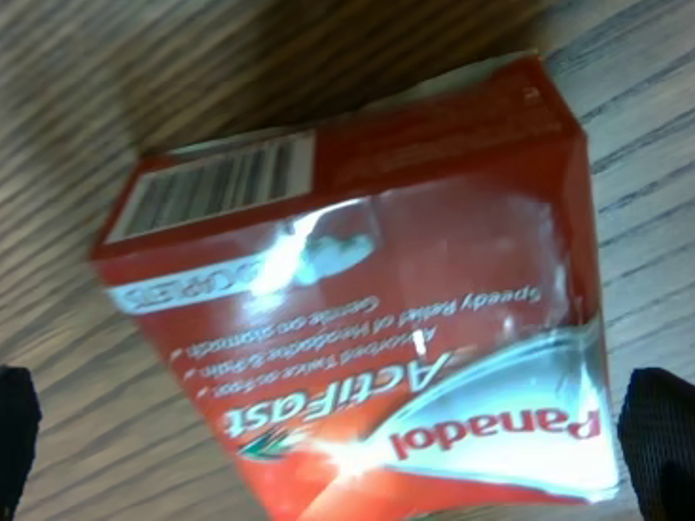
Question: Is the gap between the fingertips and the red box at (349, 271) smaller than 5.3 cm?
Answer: yes

